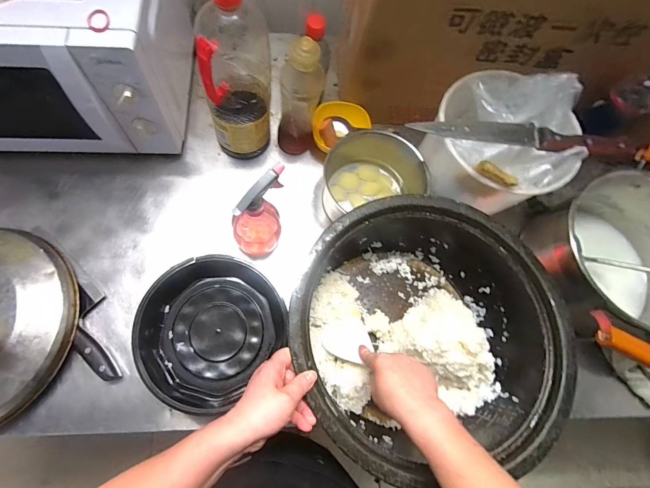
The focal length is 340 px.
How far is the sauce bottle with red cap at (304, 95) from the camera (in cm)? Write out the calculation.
Opposite edges: (310, 37), (286, 153)
True span: about 20.3 cm
Span in the image = sqrt((310 - 286)^2 + (153 - 37)^2) = 118 px
Depth = focal length * true span / span in the image = 340 * 20.3 / 118 = 58.5 cm
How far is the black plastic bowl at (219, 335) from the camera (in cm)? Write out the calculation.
Opposite edges: (209, 255), (209, 416)
True span: about 25.4 cm
Span in the image = 416 - 255 = 161 px
Depth = focal length * true span / span in the image = 340 * 25.4 / 161 = 53.6 cm
